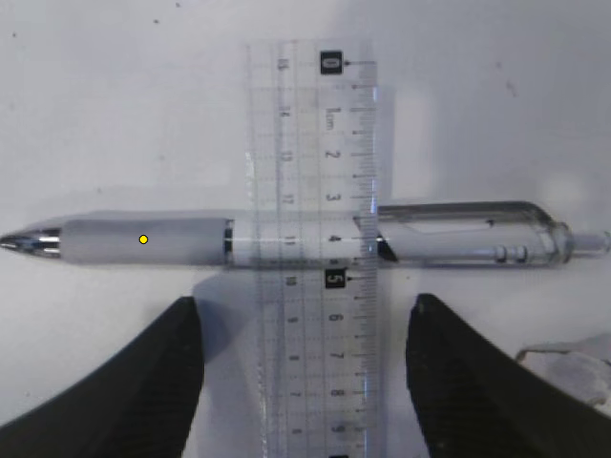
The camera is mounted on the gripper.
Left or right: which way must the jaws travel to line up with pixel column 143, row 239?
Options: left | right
left
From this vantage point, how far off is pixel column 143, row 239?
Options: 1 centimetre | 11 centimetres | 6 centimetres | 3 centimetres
11 centimetres
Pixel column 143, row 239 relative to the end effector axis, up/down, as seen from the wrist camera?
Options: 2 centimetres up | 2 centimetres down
2 centimetres up
